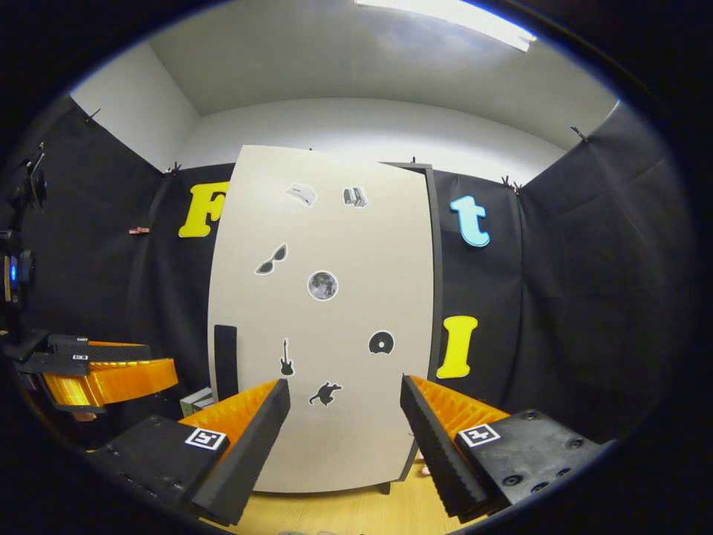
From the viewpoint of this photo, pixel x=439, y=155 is 1.17m away.
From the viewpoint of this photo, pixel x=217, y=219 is 0.87m away.
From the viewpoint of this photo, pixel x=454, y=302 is 0.88m away.
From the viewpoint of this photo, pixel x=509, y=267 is 0.92m away.
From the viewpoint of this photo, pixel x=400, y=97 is 1.33m away.
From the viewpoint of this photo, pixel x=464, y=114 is 1.33m away.
